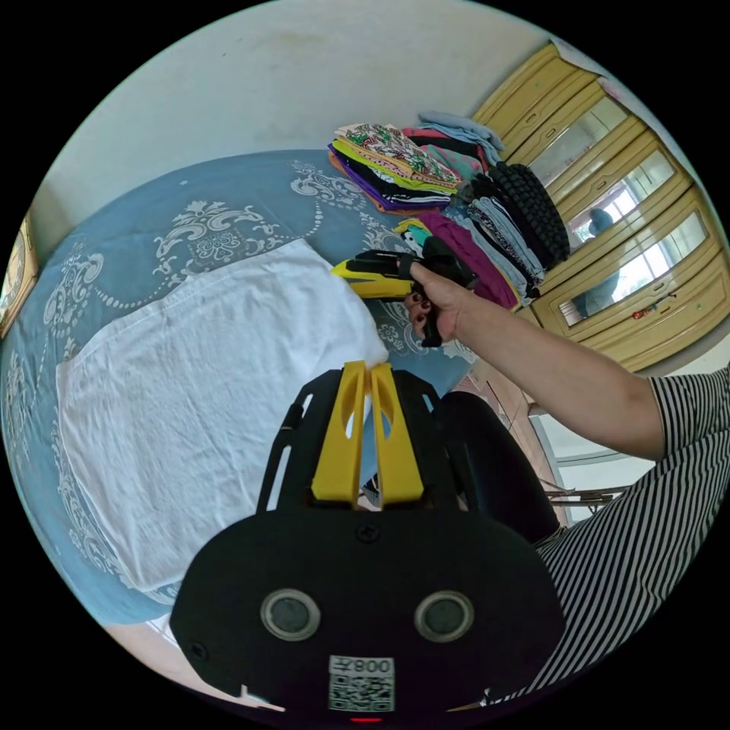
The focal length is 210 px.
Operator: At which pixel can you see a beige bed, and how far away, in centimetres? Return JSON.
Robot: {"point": null, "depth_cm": null}
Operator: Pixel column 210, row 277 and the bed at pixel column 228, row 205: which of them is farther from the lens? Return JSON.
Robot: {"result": "bed at pixel column 228, row 205"}
